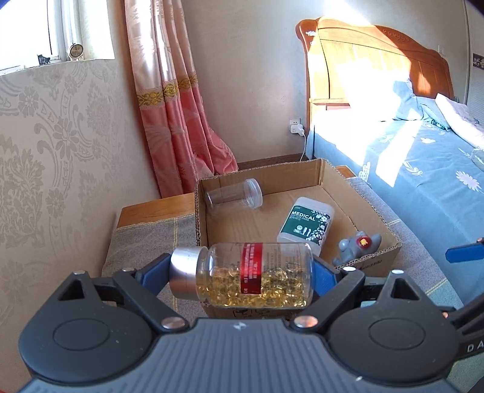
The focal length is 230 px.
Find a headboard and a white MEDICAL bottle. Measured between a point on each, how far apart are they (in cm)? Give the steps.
Headboard: at (331, 43), depth ~ 106.5 cm
White MEDICAL bottle: at (310, 219), depth ~ 30.5 cm
Difference in the image plane ~ 113.7 cm
Depth difference = 106.5 - 30.5 = 76.0 cm
Total distance = sqrt(difference in the image plane**2 + depth difference**2) = sqrt(113.7**2 + 76.0**2) = 136.8 cm
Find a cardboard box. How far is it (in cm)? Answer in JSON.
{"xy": [315, 179], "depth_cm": 44.6}
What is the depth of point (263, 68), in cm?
122.9
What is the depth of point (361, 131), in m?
0.980
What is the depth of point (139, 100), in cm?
70.6
